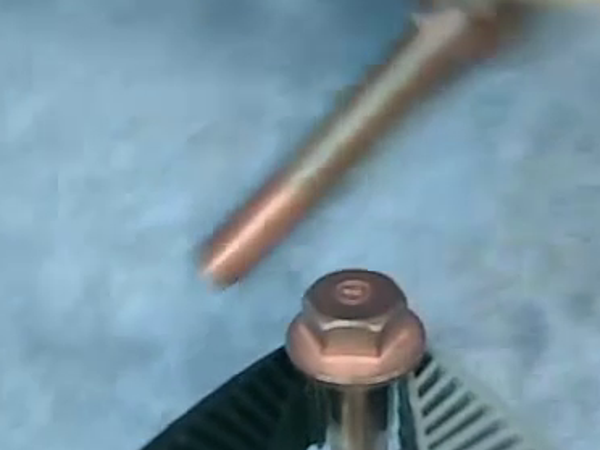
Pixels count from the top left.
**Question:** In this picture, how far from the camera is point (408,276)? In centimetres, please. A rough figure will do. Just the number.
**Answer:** 14

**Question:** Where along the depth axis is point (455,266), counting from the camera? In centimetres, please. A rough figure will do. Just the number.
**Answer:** 14

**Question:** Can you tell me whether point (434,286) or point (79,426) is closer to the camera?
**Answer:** point (434,286)

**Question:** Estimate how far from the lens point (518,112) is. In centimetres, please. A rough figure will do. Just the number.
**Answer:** 13

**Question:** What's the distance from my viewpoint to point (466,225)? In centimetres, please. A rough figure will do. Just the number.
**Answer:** 14

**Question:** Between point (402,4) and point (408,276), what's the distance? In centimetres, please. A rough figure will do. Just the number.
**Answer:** 5

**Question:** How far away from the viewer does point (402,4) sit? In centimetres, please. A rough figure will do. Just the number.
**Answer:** 12

